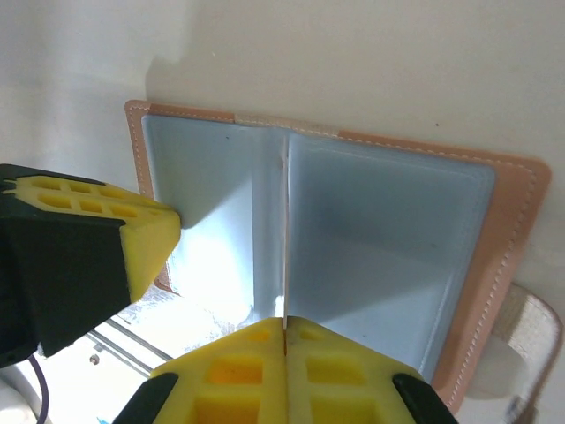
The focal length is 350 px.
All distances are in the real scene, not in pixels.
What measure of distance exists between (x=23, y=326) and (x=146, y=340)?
14.0 centimetres

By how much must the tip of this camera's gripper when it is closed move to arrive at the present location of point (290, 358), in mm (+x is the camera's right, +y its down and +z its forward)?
(1, -5, -25)

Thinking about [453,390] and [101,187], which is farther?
[101,187]

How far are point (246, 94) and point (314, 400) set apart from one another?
0.342ft

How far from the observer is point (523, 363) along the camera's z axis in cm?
11.4

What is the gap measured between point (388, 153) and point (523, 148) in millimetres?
35

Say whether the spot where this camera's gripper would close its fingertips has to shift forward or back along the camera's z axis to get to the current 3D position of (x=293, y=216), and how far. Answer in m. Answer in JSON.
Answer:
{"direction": "forward", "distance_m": 0.039}

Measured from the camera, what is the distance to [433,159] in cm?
10.0

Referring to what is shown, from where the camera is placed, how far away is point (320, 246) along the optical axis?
13.2 centimetres

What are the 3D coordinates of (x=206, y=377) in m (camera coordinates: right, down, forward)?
(-0.014, 0.031, 0.064)

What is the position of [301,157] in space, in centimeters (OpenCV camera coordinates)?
(0.7, -1.9, 12.1)

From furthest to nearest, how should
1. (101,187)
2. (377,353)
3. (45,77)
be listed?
(45,77)
(101,187)
(377,353)

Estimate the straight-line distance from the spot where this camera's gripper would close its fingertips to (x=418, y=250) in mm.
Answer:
52

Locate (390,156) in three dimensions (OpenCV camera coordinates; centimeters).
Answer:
(3.3, -1.7, 10.5)

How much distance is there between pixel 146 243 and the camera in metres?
0.135

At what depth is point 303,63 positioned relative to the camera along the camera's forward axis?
0.369 feet

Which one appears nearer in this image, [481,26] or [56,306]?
[481,26]

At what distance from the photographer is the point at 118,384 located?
1.005ft

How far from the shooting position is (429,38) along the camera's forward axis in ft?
0.304

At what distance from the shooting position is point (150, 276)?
141mm

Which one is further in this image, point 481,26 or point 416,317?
point 416,317

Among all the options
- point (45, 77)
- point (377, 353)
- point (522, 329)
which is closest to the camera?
point (377, 353)

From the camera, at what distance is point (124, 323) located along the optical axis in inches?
10.14

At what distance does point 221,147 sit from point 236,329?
0.102 metres

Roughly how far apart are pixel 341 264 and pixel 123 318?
0.195 metres

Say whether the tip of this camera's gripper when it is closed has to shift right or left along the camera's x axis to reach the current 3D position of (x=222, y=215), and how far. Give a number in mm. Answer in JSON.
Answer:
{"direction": "left", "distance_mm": 27}

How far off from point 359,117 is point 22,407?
65.3cm
